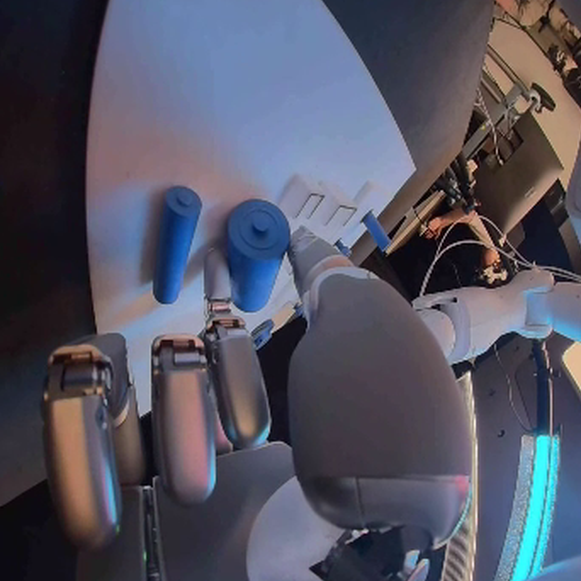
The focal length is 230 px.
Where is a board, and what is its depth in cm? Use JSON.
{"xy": [242, 60], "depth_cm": 5.7}
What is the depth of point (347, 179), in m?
0.171
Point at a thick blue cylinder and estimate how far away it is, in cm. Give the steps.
Position in the image: (255, 252)
Endpoints: (226, 256), (282, 256)
Span in pixels = 282 − 226 = 56 px
Physical span ≈ 3.1 cm
Distance from the camera = focal length × physical span ÷ span in pixels = 230 × 3.1 ÷ 56 = 12.7 cm
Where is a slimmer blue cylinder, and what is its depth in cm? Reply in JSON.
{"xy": [174, 240], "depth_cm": 8.1}
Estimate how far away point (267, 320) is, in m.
0.365
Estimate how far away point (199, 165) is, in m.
0.081
